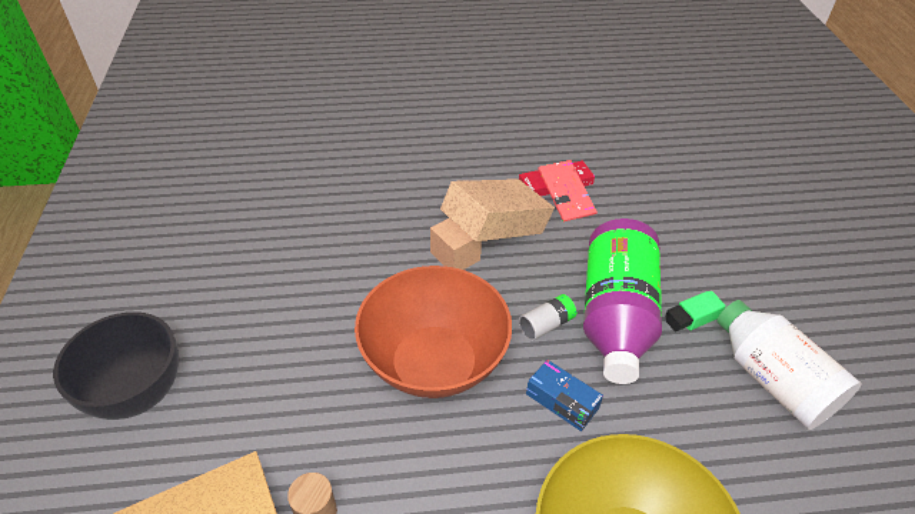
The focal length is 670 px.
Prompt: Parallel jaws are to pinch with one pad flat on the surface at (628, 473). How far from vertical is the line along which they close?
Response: 37 degrees

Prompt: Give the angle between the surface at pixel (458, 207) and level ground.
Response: 65 degrees

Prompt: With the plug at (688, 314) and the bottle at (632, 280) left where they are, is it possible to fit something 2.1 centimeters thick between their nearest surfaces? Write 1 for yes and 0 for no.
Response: 0

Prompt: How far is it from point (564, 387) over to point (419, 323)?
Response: 15.2 centimeters

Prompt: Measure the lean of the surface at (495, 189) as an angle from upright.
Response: 65 degrees

